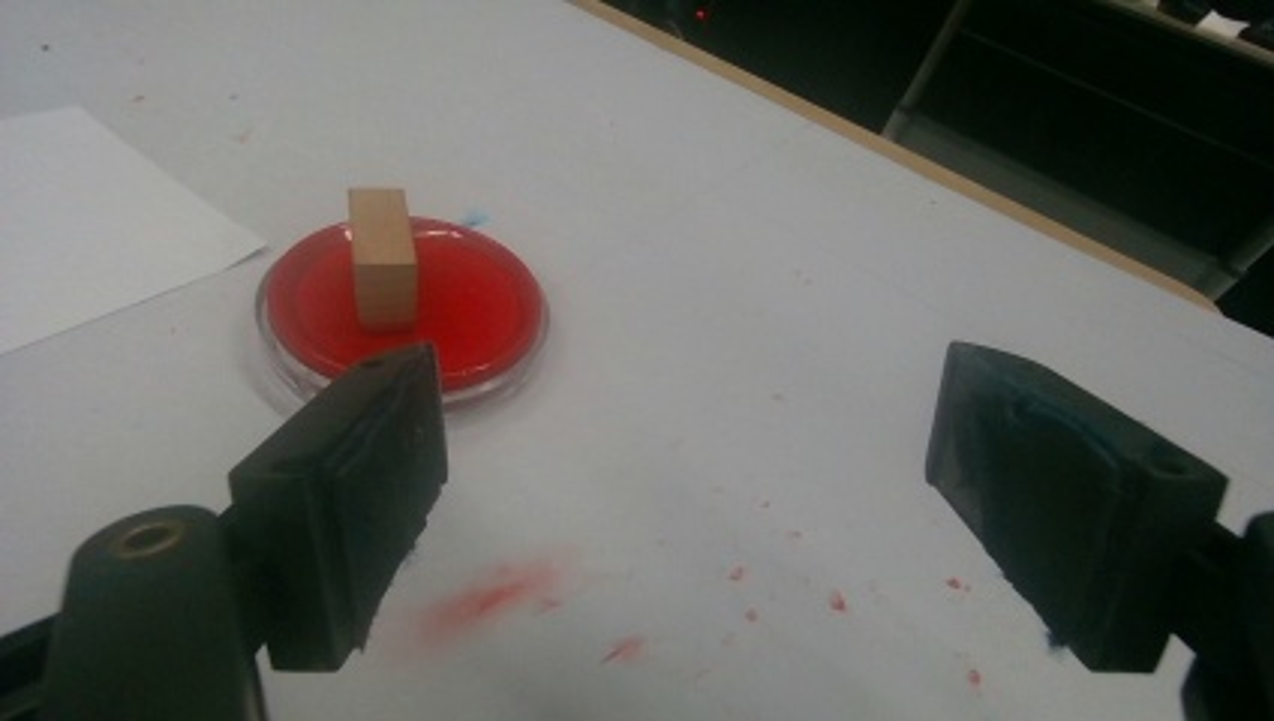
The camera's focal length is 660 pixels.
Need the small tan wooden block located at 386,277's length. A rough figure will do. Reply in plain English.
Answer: Measured along its longest side, the small tan wooden block located at 386,277 is about 4 centimetres.
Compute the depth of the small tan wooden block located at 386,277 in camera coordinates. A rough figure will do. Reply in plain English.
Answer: The small tan wooden block located at 386,277 sits 16 centimetres from the camera.
